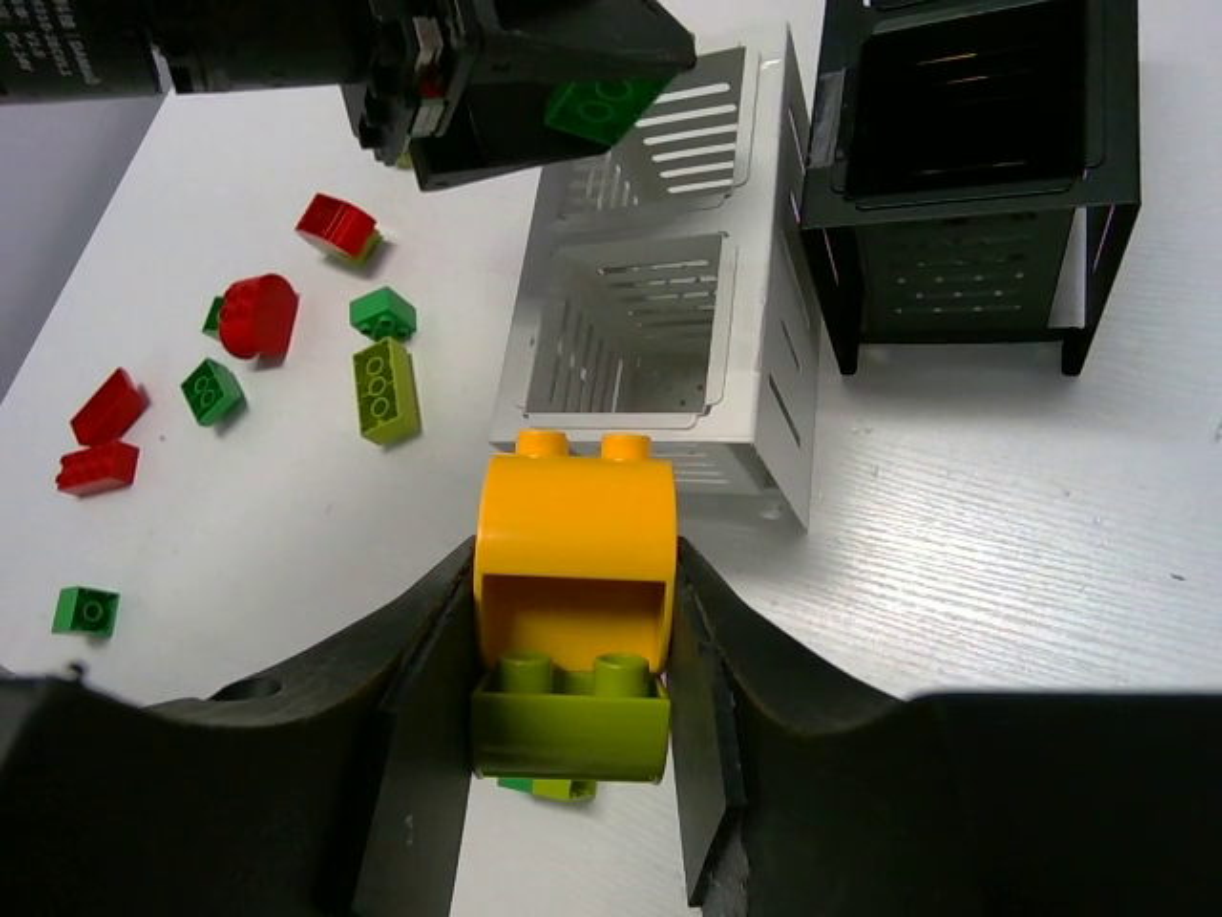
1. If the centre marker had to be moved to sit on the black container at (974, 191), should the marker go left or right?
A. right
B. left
A.
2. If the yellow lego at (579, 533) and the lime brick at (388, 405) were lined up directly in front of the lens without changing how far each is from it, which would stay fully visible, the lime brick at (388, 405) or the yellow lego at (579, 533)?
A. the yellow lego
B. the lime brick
A.
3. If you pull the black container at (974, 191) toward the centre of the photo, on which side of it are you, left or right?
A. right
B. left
B.
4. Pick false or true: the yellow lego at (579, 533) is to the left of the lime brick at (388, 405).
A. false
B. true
A.
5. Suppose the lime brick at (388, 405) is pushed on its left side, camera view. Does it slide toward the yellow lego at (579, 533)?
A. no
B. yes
B.
